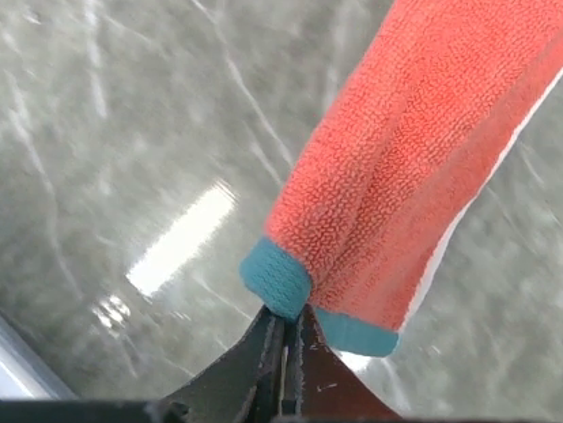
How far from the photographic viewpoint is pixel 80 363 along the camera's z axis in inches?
12.11

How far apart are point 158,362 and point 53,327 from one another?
0.063 metres

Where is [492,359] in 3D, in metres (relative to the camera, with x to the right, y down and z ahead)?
(0.128, 0.090, 0.310)

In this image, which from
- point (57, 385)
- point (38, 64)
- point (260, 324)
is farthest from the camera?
point (38, 64)

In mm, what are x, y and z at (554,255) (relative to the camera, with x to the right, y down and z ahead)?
(166, 26, 312)

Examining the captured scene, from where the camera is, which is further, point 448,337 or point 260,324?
point 448,337

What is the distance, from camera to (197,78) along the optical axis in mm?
314

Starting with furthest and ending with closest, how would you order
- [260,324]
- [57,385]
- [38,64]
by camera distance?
[38,64]
[57,385]
[260,324]

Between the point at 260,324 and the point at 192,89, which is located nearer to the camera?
the point at 260,324

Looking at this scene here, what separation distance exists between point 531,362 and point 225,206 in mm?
208

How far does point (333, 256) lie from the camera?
147mm

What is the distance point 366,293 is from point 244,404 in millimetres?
103

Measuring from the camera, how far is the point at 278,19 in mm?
315

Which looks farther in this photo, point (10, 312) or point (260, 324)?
point (10, 312)

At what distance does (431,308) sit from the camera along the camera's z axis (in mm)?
310

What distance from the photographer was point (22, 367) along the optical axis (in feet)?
0.733

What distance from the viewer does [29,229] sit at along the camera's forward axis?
1.017 feet

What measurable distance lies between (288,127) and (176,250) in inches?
3.81

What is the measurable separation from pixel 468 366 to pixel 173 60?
0.820ft

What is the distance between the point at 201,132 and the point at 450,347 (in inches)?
7.64

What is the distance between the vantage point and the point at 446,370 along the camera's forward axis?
1.014 feet

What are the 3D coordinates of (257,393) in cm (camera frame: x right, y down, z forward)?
(-0.4, 2.9, 8.3)

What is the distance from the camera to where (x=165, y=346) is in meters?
0.308
